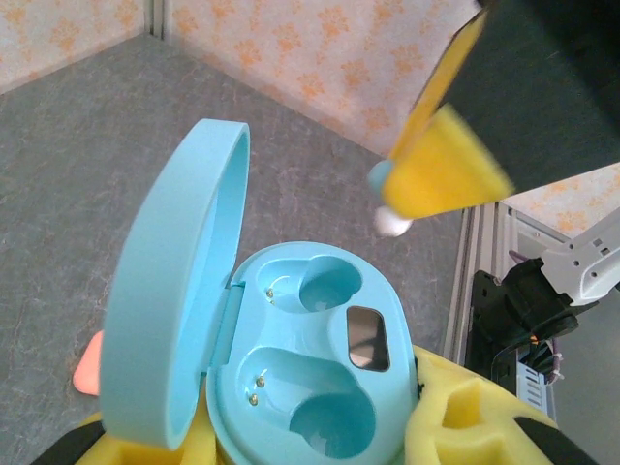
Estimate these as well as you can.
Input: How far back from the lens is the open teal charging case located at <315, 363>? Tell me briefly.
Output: The open teal charging case located at <315, 363> is at a depth of 0.073 m.
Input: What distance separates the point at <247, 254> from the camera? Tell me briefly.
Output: From the lens, the point at <247, 254> is about 0.497 m away.
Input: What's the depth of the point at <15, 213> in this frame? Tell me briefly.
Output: The distance between the lens and the point at <15, 213> is 0.432 m.
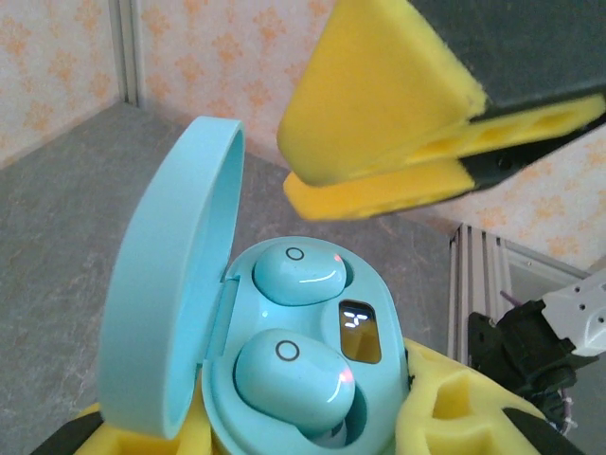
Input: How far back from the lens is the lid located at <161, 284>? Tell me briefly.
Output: The lid located at <161, 284> is at a depth of 0.042 m.
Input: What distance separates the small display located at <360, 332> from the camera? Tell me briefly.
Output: From the lens, the small display located at <360, 332> is about 0.078 m away.
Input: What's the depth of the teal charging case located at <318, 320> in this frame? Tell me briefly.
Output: The distance between the lens and the teal charging case located at <318, 320> is 0.079 m.
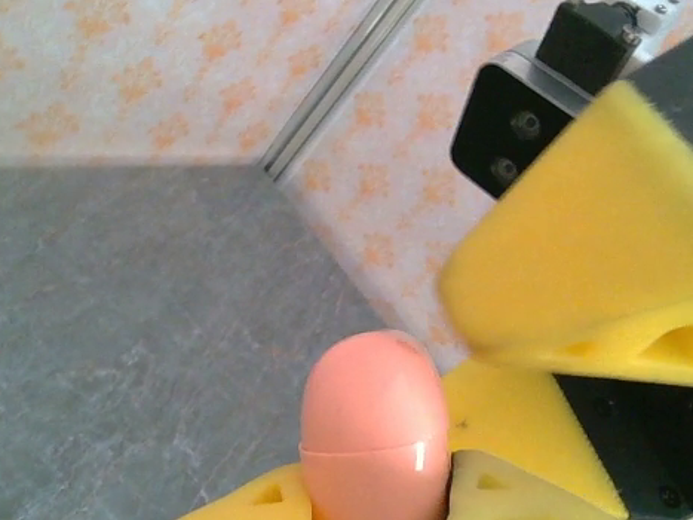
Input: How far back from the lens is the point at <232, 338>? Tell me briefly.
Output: The point at <232, 338> is at a depth of 0.569 m.
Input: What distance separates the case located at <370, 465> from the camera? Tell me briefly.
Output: From the lens, the case located at <370, 465> is about 0.074 m away.
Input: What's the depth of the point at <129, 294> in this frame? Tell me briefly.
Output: The distance between the lens and the point at <129, 294> is 0.527 m.
